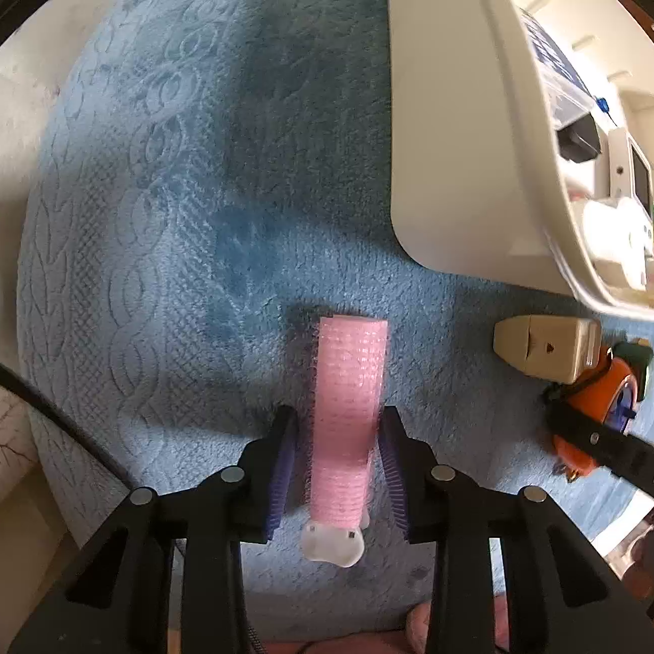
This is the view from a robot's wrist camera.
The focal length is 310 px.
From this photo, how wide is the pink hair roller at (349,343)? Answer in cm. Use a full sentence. To grasp the pink hair roller at (349,343), the gripper must open about 2.3cm.
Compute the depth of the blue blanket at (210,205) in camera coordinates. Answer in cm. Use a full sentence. The estimated depth of the blue blanket at (210,205) from the camera is 9.9cm.
